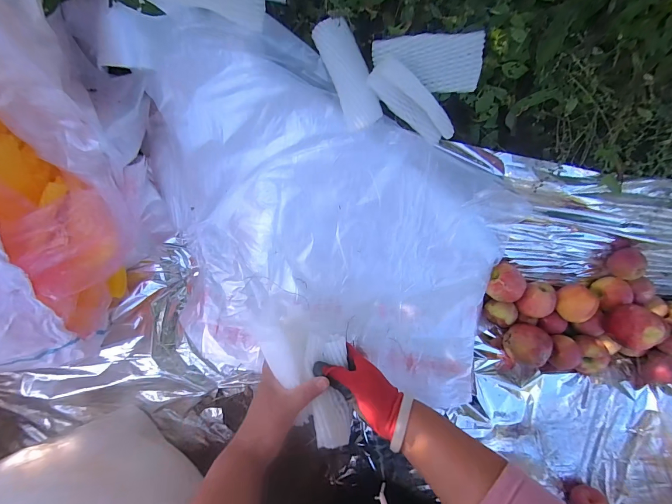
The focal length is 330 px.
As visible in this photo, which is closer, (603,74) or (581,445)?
(603,74)

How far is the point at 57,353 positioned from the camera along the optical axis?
0.505 metres

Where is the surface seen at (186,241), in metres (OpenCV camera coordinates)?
(-0.301, -0.022, 0.658)

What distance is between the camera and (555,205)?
1.836 ft

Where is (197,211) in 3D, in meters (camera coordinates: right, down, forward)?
(-0.270, -0.078, 0.636)

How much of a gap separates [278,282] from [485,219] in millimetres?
406

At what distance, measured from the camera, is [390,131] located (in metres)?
0.526

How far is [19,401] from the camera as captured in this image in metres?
0.608

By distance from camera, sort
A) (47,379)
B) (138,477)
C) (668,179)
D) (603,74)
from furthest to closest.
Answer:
1. (47,379)
2. (668,179)
3. (603,74)
4. (138,477)

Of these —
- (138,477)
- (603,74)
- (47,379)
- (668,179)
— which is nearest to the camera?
(138,477)

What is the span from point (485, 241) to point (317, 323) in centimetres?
35.6

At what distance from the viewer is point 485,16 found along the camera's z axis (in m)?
0.469

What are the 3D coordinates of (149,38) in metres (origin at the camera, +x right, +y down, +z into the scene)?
(-0.263, -0.301, 0.459)

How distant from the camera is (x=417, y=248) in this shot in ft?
2.078

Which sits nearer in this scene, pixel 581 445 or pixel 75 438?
pixel 75 438

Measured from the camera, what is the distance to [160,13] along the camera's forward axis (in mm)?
432

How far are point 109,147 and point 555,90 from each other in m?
0.638

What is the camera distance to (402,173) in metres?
0.576

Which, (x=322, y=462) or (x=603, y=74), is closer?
(x=603, y=74)

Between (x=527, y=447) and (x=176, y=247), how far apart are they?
0.827m

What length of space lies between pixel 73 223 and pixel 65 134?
121mm

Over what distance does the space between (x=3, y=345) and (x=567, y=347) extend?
0.923m

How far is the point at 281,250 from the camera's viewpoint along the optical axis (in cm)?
63.0
